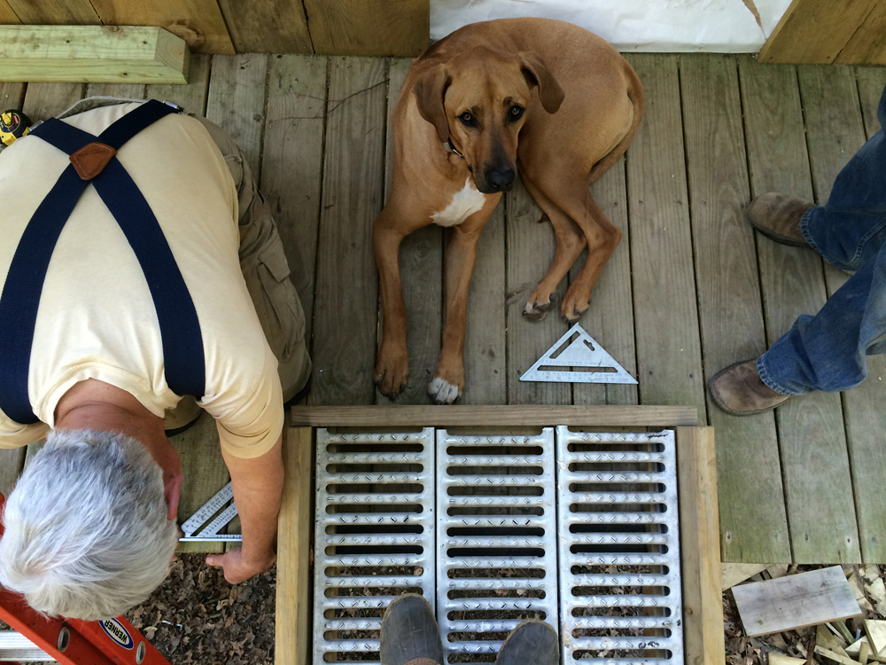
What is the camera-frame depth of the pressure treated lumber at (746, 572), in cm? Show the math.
Edge pixels: (720, 563), (771, 564)
Physical size parallel to the image plane ≈ 19.2 cm
Apparent size = √((771 - 720)² + (564 - 563)²) = 51 px
Focal length ≈ 600 px
Distance = focal length × physical size / apparent size = 600 × 19.2 / 51 = 225.9 cm
